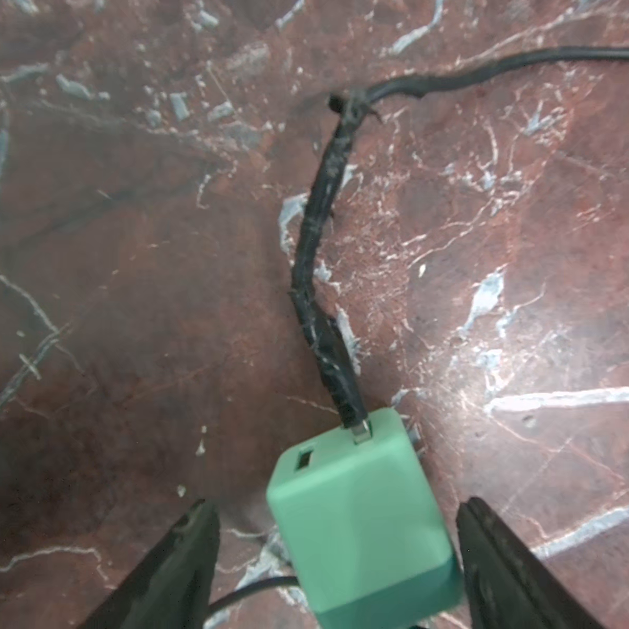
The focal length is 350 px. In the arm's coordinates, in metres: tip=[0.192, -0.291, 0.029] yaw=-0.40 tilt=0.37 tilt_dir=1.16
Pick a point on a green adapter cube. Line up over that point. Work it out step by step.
Green adapter cube: pixel (360, 517)
Where the gripper would land: (337, 512)
Offset right in the picture ≈ 0.006 m
Offset up in the picture ≈ 0.002 m
Picture right, in the arm's axes = (cos(yaw), sin(yaw)) = (cos(-0.40), sin(-0.40)) = (0.921, -0.389)
Picture up, in the arm's axes = (-sin(yaw), cos(yaw)) = (0.389, 0.921)
Move = offset right × picture right + offset up × picture up = 0.006 × (0.921, -0.389) + 0.002 × (0.389, 0.921) = (0.006, 0.000) m
New position = tip + move = (0.192, -0.291) + (0.006, 0.000) = (0.198, -0.291) m
Distance to move = √(0.006² + 0.000²) = 0.006 m
Lined up before the move (within 0.02 m)? 0.006 < 0.02, so yes
